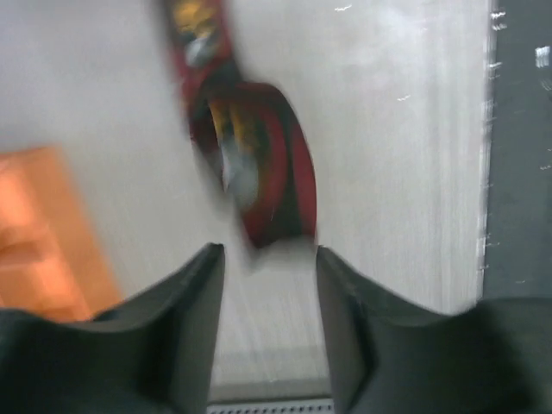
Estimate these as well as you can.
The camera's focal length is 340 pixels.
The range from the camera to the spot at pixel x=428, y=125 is 254 millimeters.
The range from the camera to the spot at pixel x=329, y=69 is 245 millimeters.
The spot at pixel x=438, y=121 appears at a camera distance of 251 millimeters.
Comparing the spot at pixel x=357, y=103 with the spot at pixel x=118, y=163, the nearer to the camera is the spot at pixel x=357, y=103.
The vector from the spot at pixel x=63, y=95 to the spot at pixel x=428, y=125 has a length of 292 millimeters.
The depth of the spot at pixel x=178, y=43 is 245 millimeters.
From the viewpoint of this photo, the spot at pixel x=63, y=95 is 276 millimeters away.
